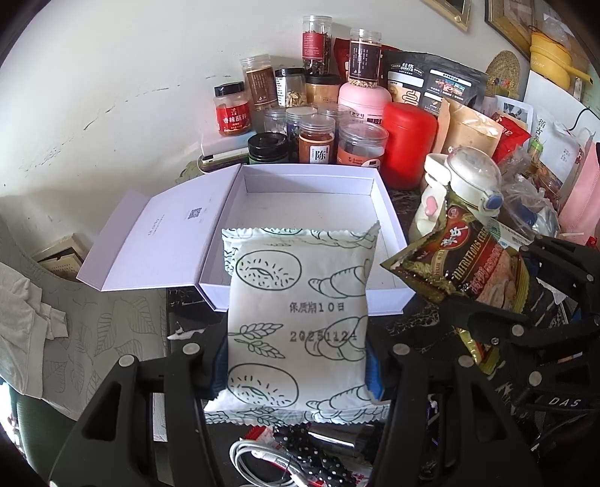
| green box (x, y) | not in this picture |
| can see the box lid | yes |
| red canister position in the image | (408,146) |
